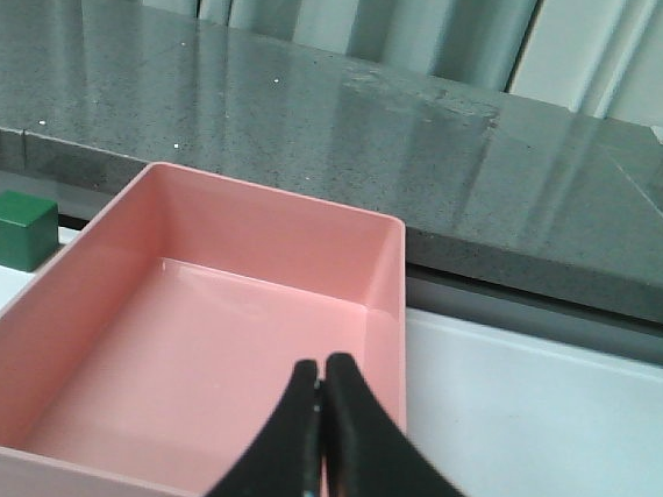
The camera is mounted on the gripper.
Q: Camera-to-surface at (471, 491) range?
a. 41.9 cm
b. 24.0 cm
A: a.
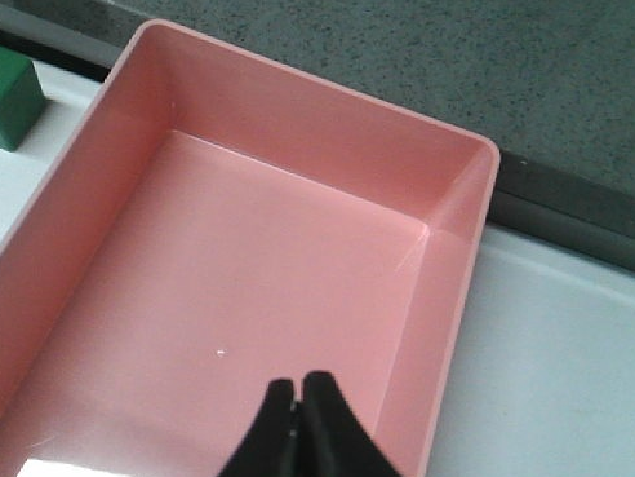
Q: Camera-to-surface at (156, 242) range?
a. 92.7 cm
b. 194.8 cm
c. 44.1 cm
d. 21.0 cm
A: c.
